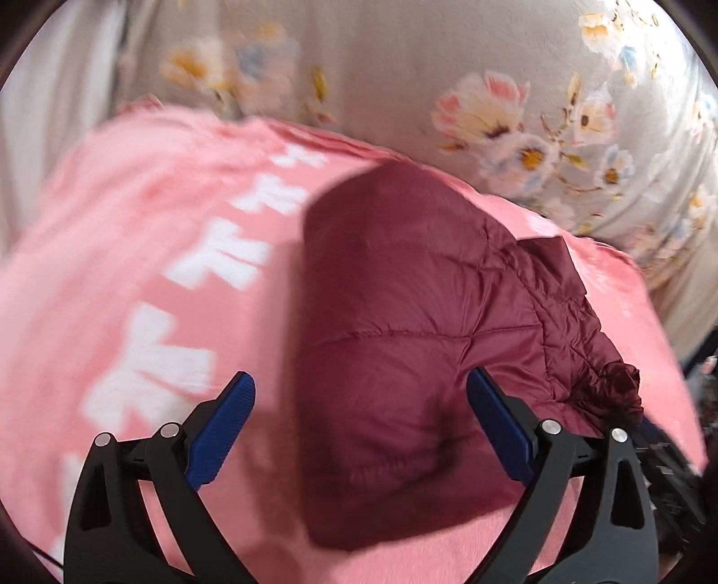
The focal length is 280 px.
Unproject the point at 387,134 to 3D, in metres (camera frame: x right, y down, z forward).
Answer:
(0.055, -0.307, 0.480)

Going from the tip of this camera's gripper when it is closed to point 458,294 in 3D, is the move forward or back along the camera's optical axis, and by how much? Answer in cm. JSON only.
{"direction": "forward", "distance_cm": 3.1}

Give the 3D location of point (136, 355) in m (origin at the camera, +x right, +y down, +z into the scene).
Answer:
(-0.172, 0.050, 0.158)

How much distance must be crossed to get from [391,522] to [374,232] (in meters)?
0.166

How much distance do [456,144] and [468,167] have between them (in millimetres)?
69

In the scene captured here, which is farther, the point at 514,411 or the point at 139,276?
the point at 139,276

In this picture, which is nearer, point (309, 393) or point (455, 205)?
point (309, 393)

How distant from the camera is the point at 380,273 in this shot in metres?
0.159

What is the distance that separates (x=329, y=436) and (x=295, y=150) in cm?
49.7

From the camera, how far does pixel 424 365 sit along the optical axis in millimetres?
134

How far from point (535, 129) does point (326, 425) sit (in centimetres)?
61.8

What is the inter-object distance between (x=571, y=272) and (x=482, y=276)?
0.105m

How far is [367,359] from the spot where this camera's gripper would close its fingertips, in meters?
0.005

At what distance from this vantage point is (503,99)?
0.366 meters

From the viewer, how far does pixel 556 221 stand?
0.605m

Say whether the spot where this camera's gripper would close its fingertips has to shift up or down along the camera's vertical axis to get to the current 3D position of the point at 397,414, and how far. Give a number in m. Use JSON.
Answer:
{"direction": "down", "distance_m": 0.022}

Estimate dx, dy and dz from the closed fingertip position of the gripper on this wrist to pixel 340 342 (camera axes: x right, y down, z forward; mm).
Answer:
(-9, -8, 9)

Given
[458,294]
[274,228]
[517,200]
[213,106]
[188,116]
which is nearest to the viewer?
[458,294]

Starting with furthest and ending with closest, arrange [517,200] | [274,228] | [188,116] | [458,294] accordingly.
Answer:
[517,200] > [188,116] > [274,228] > [458,294]

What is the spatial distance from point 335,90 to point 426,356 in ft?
1.604

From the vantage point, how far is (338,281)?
0.166 m

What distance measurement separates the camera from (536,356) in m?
0.150

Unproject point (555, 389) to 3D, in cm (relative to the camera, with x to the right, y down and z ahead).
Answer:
(12.9, 6.5, 13.9)

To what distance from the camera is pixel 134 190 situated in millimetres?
266

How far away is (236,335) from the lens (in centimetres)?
20.4

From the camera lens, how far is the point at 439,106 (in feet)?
1.332

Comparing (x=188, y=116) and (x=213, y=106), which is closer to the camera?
(x=188, y=116)
